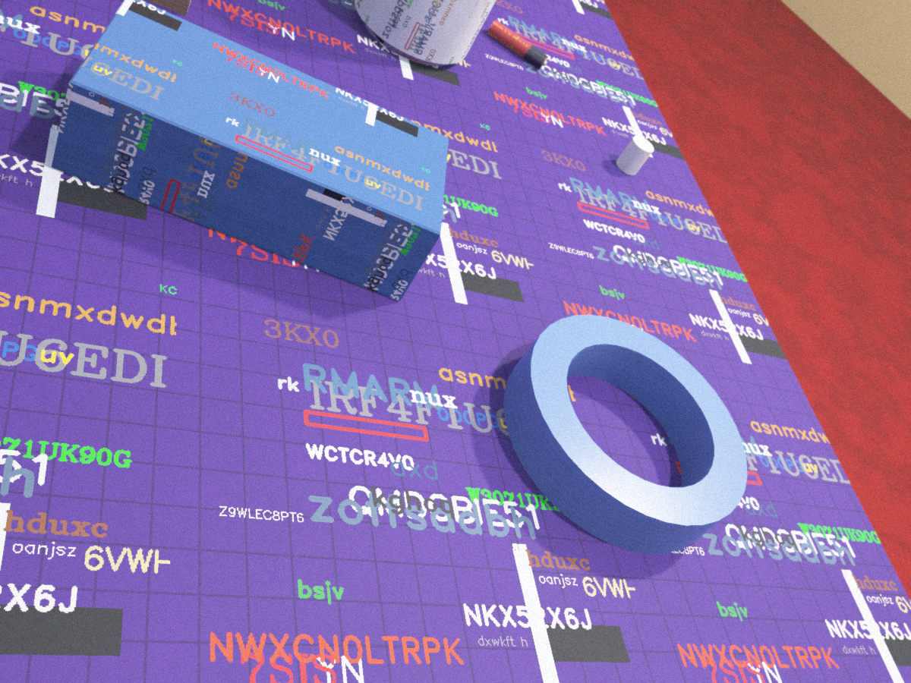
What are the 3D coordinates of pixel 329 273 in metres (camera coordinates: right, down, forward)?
(-0.055, -0.030, 0.400)

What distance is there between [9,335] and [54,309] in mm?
20

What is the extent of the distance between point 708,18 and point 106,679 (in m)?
3.230

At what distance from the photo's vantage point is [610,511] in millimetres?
361

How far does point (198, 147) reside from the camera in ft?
1.171

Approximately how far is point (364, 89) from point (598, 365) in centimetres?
20.9

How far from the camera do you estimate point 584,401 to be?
1.391 ft

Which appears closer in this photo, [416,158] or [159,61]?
[159,61]

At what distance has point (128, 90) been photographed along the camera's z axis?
1.149 ft

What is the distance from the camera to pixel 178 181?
0.369 metres

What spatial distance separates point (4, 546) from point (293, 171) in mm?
174

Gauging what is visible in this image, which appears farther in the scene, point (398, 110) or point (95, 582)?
point (398, 110)

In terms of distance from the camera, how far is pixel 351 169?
1.254ft

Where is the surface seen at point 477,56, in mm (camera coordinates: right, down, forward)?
(15, -188, 603)

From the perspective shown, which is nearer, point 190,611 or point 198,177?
point 190,611

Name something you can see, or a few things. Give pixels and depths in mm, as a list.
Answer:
- box (253, 149): 362 mm
- battery (518, 45): 624 mm

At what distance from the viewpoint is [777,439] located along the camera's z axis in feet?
1.561

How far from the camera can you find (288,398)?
0.346 metres
